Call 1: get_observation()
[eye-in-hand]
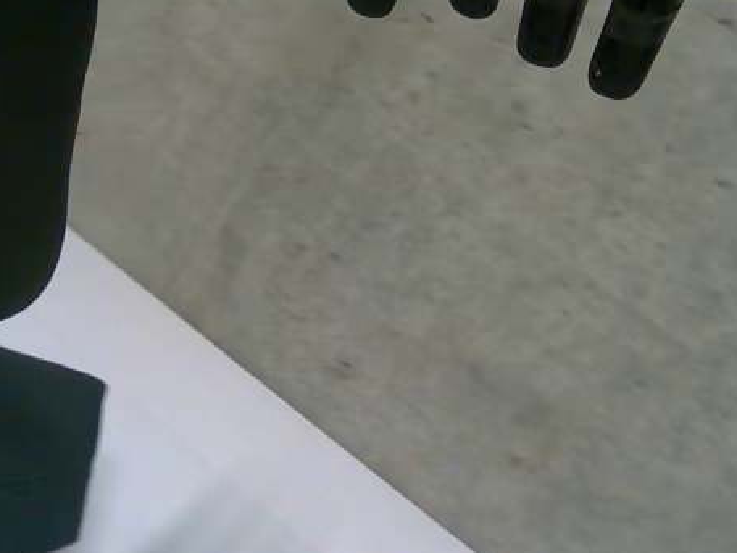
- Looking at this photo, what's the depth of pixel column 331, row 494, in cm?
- 62.6 centimeters.
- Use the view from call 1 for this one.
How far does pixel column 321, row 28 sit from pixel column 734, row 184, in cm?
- 42.8 centimeters.
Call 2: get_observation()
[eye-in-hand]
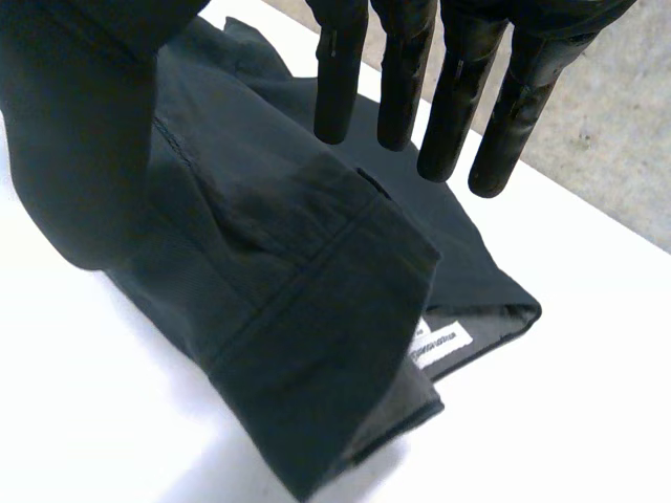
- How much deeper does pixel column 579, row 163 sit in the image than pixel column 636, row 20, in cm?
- 8.9 centimeters.
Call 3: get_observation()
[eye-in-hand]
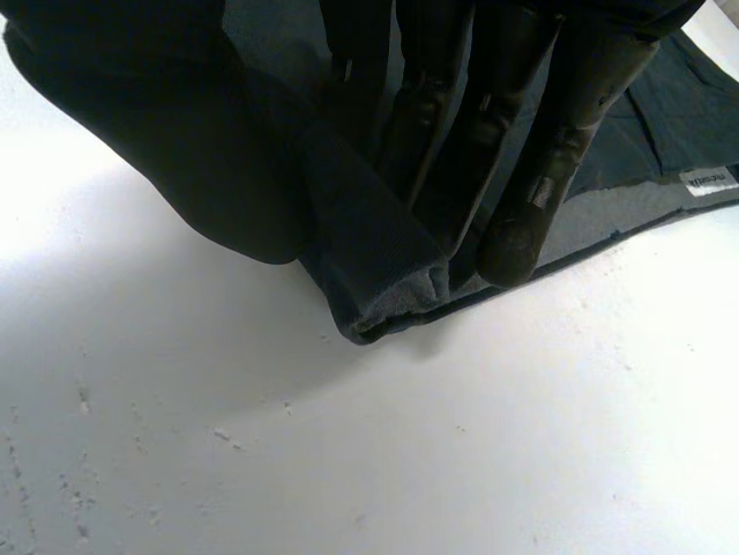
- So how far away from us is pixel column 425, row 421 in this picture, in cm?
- 13.5 centimeters.
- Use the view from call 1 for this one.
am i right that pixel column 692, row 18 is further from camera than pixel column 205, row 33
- No.
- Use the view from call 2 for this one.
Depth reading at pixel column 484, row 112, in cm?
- 68.0 centimeters.
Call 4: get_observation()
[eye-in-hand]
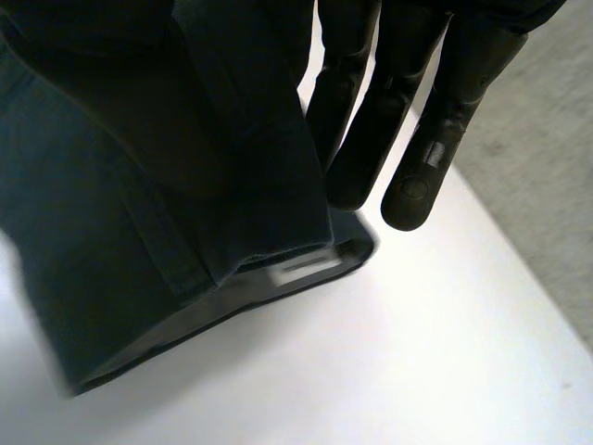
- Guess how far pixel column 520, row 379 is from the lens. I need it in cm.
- 44.8 centimeters.
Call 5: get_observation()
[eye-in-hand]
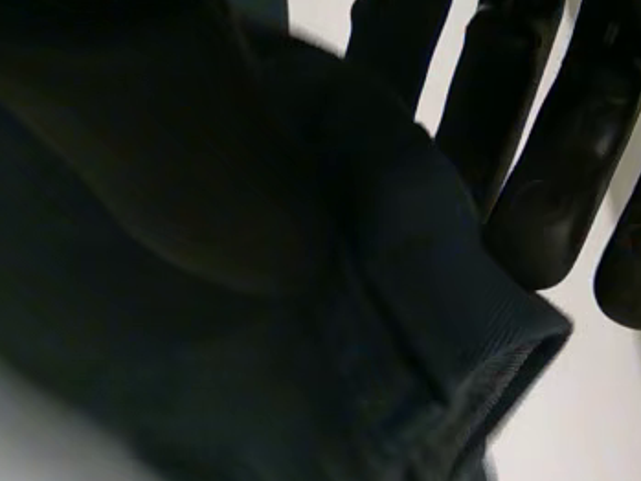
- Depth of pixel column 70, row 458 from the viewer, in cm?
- 23.3 centimeters.
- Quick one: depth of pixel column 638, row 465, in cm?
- 58.0 centimeters.
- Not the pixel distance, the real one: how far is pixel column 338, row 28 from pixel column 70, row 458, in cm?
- 27.3 centimeters.
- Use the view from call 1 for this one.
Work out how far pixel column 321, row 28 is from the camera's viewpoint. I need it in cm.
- 65.1 centimeters.
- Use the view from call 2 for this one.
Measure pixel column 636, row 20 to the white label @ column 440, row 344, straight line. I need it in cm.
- 55.3 centimeters.
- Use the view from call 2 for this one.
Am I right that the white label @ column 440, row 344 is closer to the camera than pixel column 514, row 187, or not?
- Yes.
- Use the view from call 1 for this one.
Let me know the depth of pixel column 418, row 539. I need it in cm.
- 65.4 centimeters.
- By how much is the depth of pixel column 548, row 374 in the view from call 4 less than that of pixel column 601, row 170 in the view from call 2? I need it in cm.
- 11.4 centimeters.
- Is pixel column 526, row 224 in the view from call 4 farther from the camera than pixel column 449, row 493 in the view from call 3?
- Yes.
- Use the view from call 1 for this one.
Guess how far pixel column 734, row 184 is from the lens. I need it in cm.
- 58.1 centimeters.
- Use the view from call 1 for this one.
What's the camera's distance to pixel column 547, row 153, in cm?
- 61.6 centimeters.
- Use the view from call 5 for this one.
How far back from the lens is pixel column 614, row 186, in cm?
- 63.9 centimeters.
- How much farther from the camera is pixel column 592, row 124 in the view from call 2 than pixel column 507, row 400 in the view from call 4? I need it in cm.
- 18.0 centimeters.
